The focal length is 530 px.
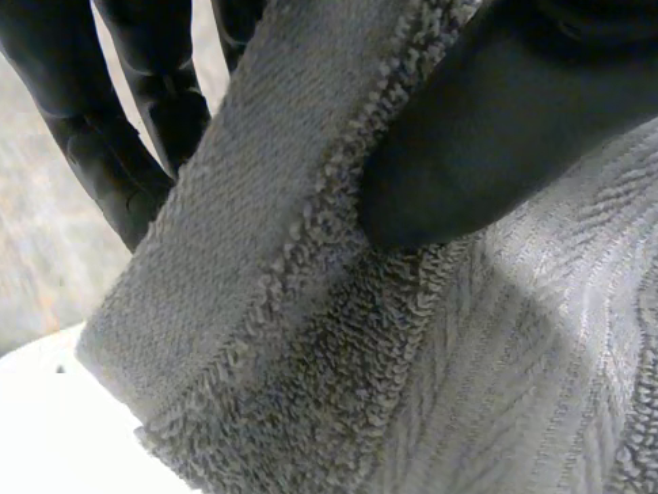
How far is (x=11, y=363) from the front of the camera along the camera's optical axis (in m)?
0.579

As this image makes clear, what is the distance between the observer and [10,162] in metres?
0.567

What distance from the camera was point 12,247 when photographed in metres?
0.590

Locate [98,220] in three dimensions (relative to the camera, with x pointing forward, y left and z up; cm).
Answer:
(60.5, 26.4, 3.0)

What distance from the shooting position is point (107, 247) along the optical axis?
0.616 metres

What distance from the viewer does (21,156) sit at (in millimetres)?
568

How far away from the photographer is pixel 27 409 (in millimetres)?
459

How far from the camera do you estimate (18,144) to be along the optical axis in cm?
56.5

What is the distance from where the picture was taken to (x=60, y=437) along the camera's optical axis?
0.398 metres

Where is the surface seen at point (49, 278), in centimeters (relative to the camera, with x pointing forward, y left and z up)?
(60.9, 32.4, -3.7)

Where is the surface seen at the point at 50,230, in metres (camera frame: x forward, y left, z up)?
(0.595, 0.314, 0.019)

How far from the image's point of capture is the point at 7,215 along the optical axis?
0.580 meters
